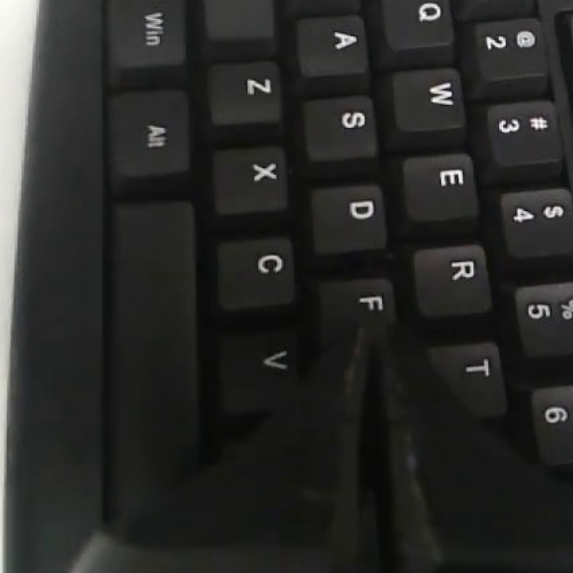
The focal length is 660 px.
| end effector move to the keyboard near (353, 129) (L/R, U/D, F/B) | left: 3 mm, up: 44 mm, forward: 34 mm |
